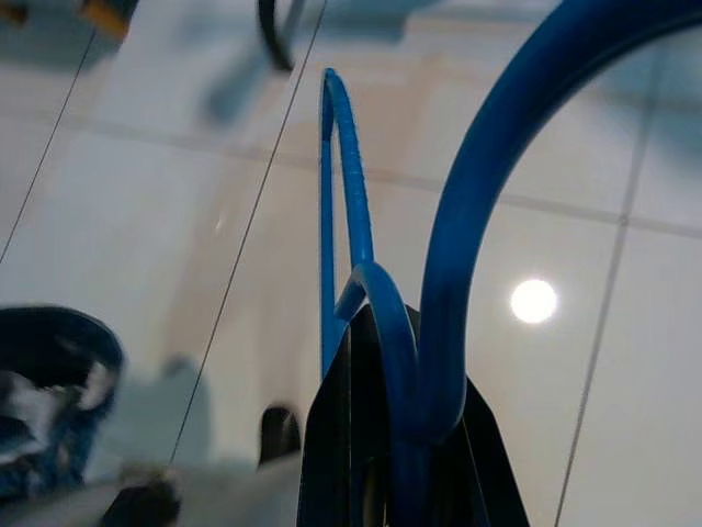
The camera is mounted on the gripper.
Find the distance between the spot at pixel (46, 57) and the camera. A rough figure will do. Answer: About 1013 millimeters from the camera.
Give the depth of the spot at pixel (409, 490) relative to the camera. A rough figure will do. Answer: The depth is 65 millimeters.
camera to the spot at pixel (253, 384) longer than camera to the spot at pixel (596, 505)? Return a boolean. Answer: True
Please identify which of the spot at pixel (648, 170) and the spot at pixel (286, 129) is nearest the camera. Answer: The nearer one is the spot at pixel (648, 170).
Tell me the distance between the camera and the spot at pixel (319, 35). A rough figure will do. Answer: Its depth is about 825 millimeters.
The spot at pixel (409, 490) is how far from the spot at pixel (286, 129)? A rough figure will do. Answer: Roughly 790 millimeters.
